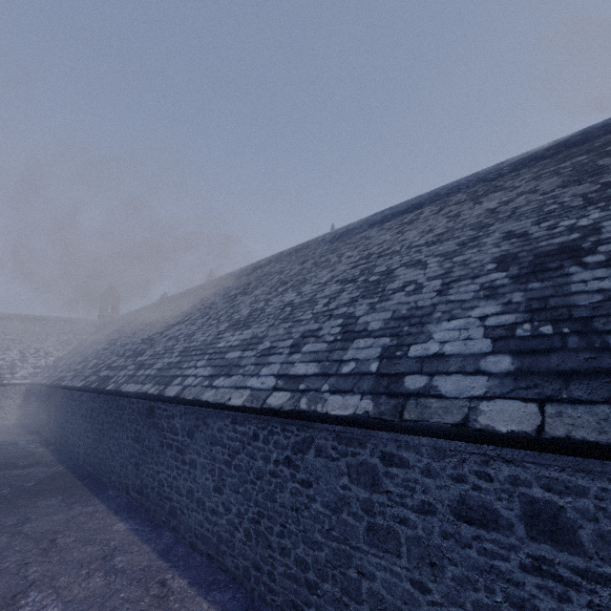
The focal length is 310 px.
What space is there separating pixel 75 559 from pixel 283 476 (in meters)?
4.78

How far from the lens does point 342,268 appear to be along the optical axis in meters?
8.27

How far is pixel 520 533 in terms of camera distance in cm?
263

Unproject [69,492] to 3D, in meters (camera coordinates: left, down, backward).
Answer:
(7.07, 5.58, -9.14)

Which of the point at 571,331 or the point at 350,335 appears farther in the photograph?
the point at 350,335

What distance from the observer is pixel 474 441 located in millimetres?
2812

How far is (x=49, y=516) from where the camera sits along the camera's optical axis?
764cm

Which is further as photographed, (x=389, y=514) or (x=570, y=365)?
(x=389, y=514)

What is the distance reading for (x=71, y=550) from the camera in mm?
6129

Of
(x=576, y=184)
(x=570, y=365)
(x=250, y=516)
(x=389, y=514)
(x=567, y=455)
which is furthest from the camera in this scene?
(x=576, y=184)

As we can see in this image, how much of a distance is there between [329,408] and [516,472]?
6.60 ft

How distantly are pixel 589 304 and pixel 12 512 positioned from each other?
12.8 meters

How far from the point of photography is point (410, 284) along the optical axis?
562 cm

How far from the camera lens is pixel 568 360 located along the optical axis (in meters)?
2.89

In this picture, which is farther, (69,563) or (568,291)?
(69,563)

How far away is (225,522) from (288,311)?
14.6ft

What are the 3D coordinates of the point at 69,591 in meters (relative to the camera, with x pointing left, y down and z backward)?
(3.85, 4.66, -4.98)

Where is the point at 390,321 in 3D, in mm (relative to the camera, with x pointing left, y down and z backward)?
(-1393, 257, -4980)

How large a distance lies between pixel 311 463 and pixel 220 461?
2.36 m

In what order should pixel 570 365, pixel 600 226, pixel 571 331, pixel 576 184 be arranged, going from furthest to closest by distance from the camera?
pixel 576 184 → pixel 600 226 → pixel 571 331 → pixel 570 365

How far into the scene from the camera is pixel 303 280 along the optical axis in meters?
9.23

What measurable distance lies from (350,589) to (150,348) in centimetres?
1089

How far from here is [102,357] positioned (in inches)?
644
